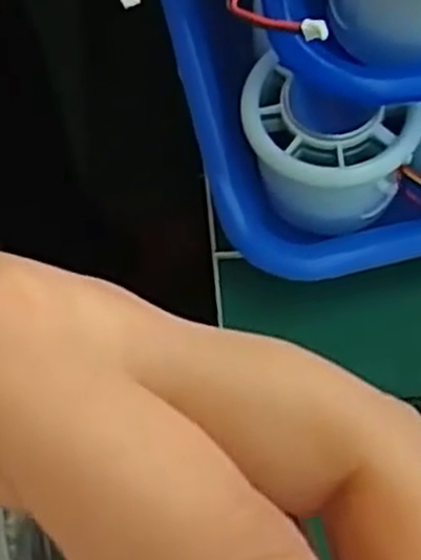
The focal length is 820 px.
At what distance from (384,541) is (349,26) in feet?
0.599

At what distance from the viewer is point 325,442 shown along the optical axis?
107 mm

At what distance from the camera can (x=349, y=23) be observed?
0.248 m

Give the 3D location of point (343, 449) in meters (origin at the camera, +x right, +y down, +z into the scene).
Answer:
(0.016, 0.020, 0.107)

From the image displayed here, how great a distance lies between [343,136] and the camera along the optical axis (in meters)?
0.256

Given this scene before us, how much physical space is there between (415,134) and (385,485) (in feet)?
0.551

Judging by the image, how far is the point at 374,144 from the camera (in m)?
0.261

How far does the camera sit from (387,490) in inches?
4.13

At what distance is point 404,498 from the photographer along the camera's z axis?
0.344ft

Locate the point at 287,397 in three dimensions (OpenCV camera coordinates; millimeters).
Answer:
(10, 15, 110)

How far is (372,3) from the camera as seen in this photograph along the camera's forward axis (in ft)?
0.741

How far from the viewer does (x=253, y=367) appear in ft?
0.369

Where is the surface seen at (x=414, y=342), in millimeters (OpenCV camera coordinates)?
(71, 20, 303)

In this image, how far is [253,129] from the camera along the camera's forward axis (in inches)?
10.35
